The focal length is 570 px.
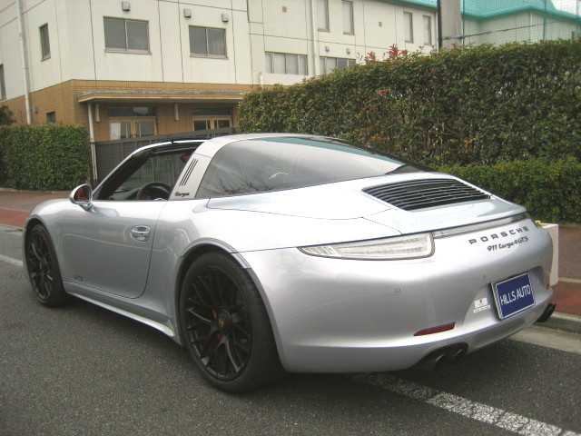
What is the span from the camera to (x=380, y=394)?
9.87 ft

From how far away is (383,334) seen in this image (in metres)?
2.54

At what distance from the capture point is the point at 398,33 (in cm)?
3095

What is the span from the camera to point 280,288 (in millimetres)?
2680

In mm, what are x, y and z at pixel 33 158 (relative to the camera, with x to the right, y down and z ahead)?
(-8525, -1970, 18938)

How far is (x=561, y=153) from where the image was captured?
7.23m

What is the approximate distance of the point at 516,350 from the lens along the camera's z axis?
359 cm

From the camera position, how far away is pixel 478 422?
2.67 meters

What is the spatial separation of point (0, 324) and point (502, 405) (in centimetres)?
377

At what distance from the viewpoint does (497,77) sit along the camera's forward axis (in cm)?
762

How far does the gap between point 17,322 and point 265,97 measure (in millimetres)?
7350

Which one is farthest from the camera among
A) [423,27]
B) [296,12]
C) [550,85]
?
[423,27]

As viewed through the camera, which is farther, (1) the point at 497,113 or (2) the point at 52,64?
(2) the point at 52,64

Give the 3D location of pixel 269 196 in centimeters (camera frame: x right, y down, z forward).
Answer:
(-11, -11, 307)

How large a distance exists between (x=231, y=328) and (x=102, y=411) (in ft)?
2.57

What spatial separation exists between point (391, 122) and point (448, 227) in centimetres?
641

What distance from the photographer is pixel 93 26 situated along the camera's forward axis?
805 inches

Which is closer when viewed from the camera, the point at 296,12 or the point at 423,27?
the point at 296,12

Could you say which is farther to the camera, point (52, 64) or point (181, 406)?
point (52, 64)

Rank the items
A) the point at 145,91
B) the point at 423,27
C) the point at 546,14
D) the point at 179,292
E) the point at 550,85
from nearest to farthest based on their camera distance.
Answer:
the point at 179,292
the point at 550,85
the point at 546,14
the point at 145,91
the point at 423,27

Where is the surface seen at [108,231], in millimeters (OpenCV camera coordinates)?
(-1242, 90, 3902)

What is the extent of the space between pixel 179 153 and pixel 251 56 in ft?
74.7

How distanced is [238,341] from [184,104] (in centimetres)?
2148
